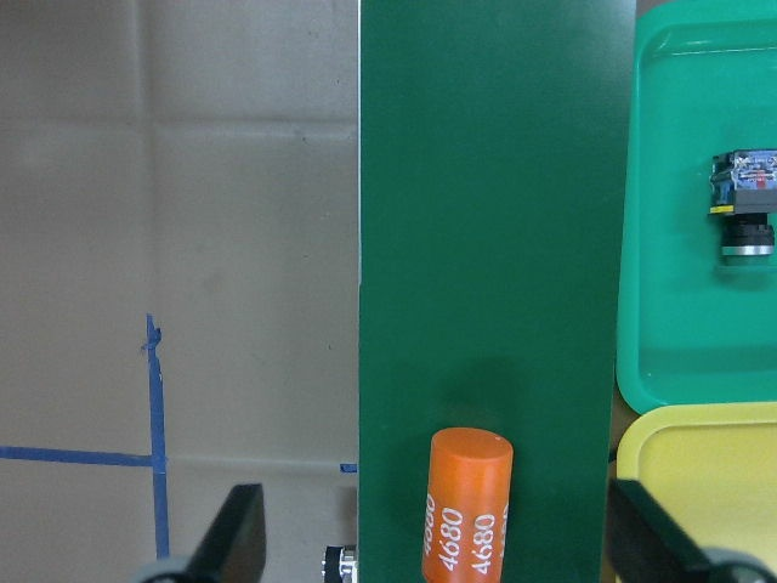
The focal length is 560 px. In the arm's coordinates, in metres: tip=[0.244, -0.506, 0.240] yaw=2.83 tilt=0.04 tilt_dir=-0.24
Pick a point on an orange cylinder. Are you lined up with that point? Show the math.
Orange cylinder: pixel (470, 460)
Spot straight below the gripper: (424, 364)
Gap right in the picture ≈ 0.023 m
Gap up in the picture ≈ -0.042 m
Picture right, in the arm's axes = (cos(yaw), sin(yaw)) = (cos(2.83), sin(2.83)) = (-0.952, 0.307)
Picture up, in the arm's axes = (-sin(yaw), cos(yaw)) = (-0.307, -0.952)
Move = gap right × picture right + gap up × picture up = 0.023 × (-0.952, 0.307) + (-0.042) × (-0.307, -0.952) = (-0.009, 0.047) m
Goal = tip + move = (0.244, -0.506) + (-0.009, 0.047) = (0.235, -0.459) m
Length of the move = √((-0.009)² + 0.047²) = 0.048 m
Lined up (within 0.02 m)? 0.048 ≥ 0.02, so no
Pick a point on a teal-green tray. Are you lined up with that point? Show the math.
Teal-green tray: pixel (697, 315)
Spot straight below the gripper: (424, 364)
Gap right in the picture ≈ 0.189 m
Gap up in the picture ≈ 0.017 m
Picture right, in the arm's axes = (cos(yaw), sin(yaw)) = (cos(2.83), sin(2.83)) = (-0.952, 0.307)
Picture up, in the arm's axes = (-sin(yaw), cos(yaw)) = (-0.307, -0.952)
Move = gap right × picture right + gap up × picture up = 0.189 × (-0.952, 0.307) + 0.017 × (-0.307, -0.952) = (-0.185, 0.042) m
Goal = tip + move = (0.244, -0.506) + (-0.185, 0.042) = (0.059, -0.464) m
Length of the move = √((-0.185)² + 0.042²) = 0.190 m
Lined up (within 0.02 m)? 0.190 ≥ 0.02, so no
